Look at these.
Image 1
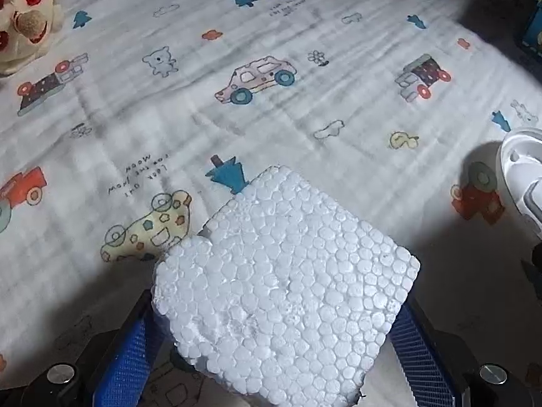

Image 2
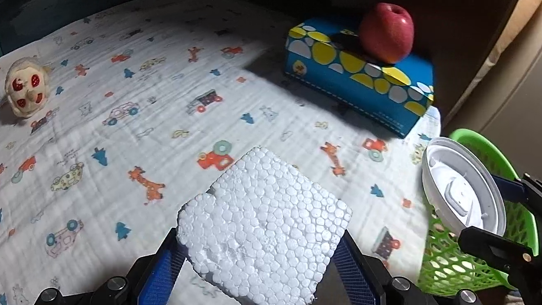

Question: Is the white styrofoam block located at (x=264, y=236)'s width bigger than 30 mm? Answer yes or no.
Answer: Yes

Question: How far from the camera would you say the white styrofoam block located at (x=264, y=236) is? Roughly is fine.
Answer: About 97 mm

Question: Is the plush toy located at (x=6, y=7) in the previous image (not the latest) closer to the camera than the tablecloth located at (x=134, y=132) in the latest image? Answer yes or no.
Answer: Yes

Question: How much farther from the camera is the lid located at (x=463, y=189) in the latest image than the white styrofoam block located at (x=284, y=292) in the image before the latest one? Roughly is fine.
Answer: 47 mm

